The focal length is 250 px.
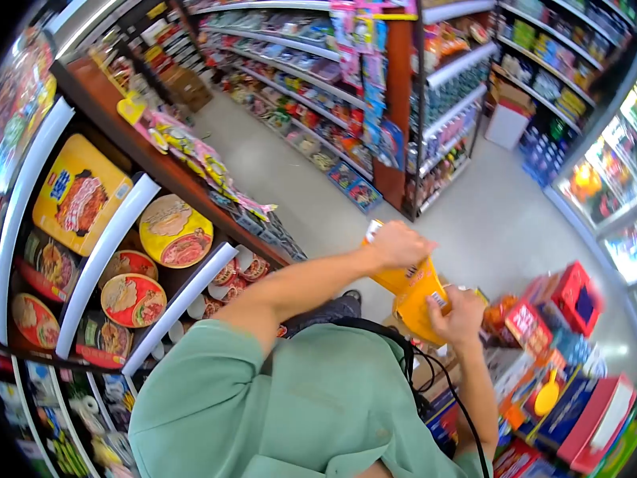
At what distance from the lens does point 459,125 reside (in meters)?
1.057

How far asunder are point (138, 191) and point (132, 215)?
4.5 centimetres

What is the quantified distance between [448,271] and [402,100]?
1.100 meters

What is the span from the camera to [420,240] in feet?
1.407

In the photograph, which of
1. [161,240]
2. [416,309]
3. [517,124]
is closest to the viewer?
[416,309]

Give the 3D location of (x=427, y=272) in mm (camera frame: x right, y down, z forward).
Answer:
(198, 62, 418)

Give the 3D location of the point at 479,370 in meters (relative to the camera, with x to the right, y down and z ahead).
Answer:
(0.268, 0.226, 0.307)

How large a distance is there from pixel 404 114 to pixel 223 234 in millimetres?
736

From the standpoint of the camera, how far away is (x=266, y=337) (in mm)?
290

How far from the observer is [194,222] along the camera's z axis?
0.506m

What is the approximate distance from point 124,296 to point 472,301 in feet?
2.324

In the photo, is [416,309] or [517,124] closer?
[416,309]

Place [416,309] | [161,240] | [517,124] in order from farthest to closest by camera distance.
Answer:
[517,124] → [161,240] → [416,309]

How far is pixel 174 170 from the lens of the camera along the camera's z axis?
38.2cm

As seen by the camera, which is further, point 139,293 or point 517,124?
point 517,124

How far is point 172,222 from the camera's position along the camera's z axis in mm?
480

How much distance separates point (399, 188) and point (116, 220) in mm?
1280

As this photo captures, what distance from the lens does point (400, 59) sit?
570mm

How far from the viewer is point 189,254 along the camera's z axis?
1.727 ft

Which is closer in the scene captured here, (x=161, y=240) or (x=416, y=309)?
(x=416, y=309)

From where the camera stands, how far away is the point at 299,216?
5.247 ft

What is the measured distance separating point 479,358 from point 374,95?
0.833m

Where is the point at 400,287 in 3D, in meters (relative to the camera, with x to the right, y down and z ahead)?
(0.172, 0.103, 0.492)
